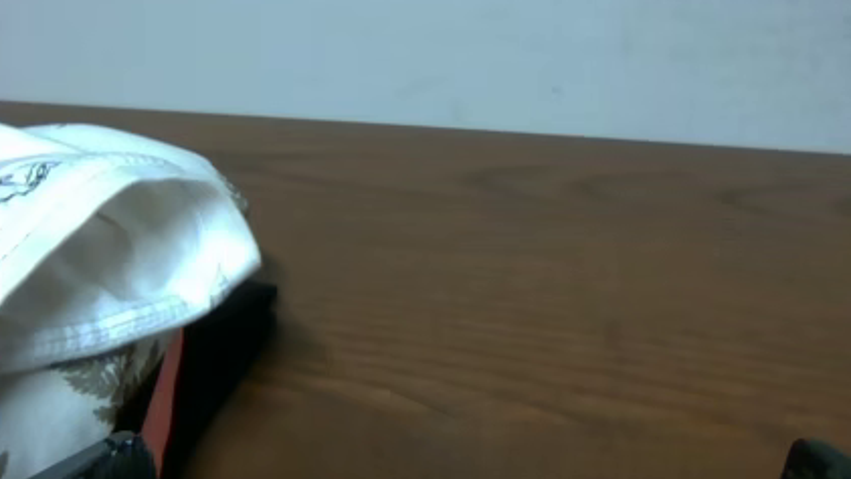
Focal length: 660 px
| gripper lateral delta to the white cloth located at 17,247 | Left by 118 mm. |
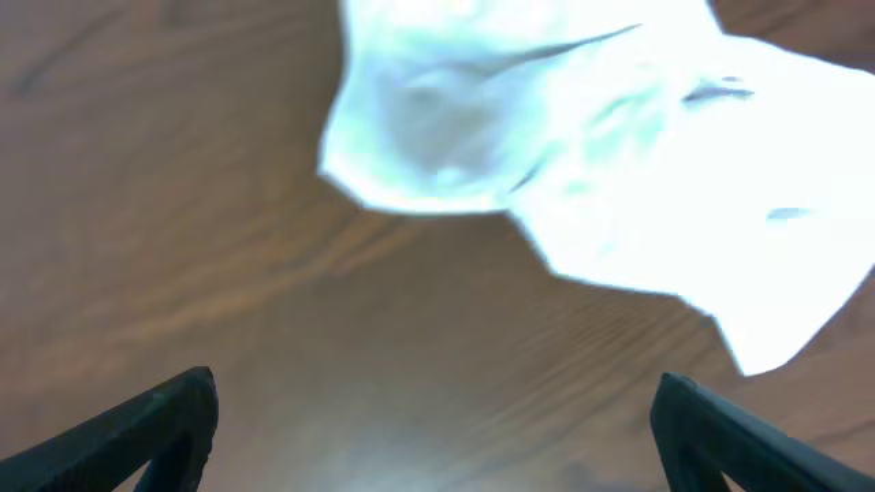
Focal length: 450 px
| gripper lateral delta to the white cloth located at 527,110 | Right by 60 mm. |
